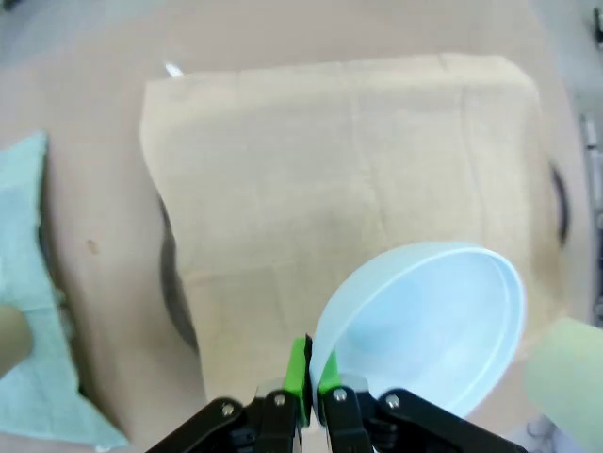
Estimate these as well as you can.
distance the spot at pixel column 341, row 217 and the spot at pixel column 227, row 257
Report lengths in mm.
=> 104
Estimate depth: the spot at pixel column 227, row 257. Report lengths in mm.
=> 281
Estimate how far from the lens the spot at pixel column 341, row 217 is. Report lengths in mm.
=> 298
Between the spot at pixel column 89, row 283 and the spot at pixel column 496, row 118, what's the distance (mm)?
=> 448
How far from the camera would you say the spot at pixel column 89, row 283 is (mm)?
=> 277
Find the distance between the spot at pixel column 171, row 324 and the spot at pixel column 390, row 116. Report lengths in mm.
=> 284
